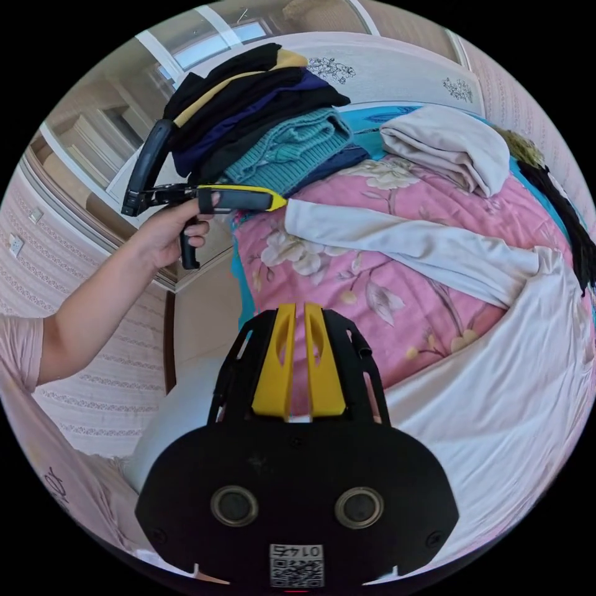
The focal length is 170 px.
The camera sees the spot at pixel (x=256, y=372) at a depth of 0.072 metres.
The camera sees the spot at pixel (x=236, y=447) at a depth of 0.041 metres.
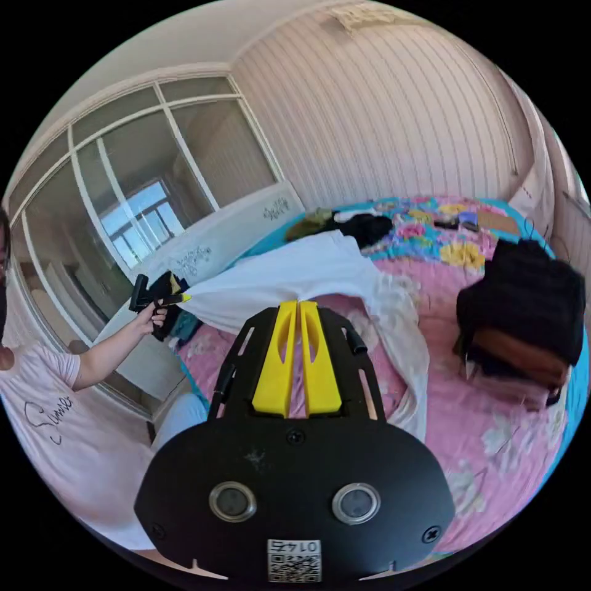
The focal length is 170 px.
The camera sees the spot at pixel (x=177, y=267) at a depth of 1.411 metres.
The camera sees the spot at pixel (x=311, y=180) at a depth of 2.018 metres.
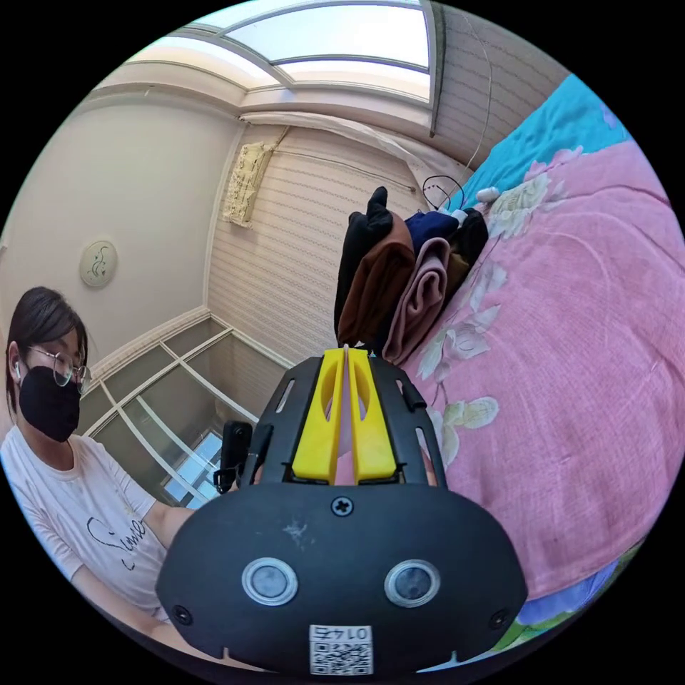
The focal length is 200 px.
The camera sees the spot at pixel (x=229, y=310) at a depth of 3.171 metres.
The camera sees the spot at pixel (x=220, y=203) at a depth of 2.082 metres.
